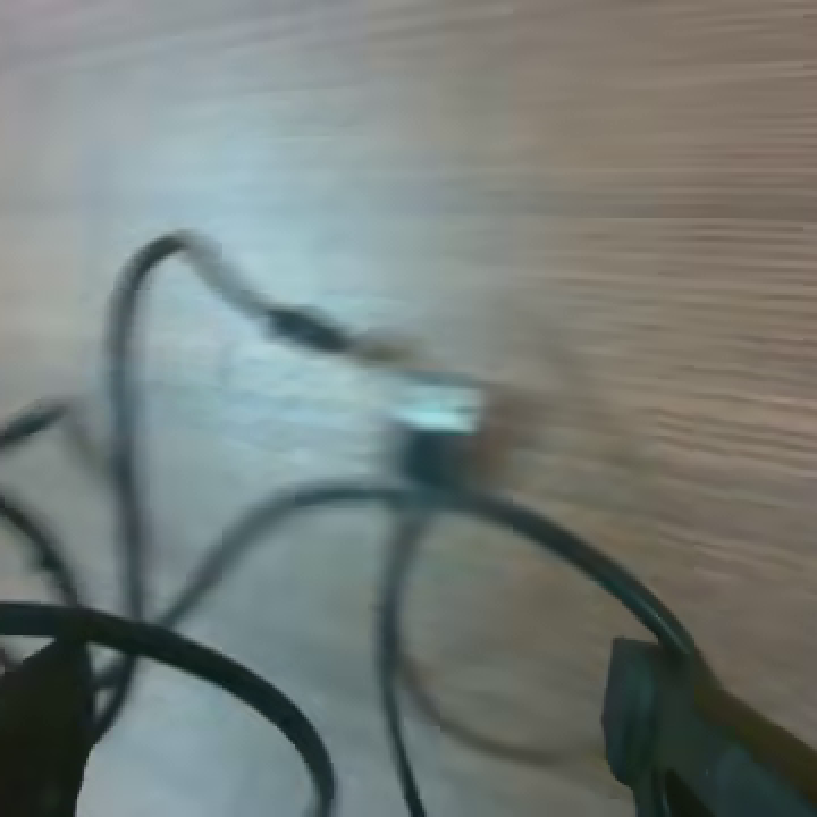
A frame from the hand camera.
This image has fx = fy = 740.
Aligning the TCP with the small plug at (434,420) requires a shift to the right.
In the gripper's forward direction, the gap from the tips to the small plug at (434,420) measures 0.099 metres.
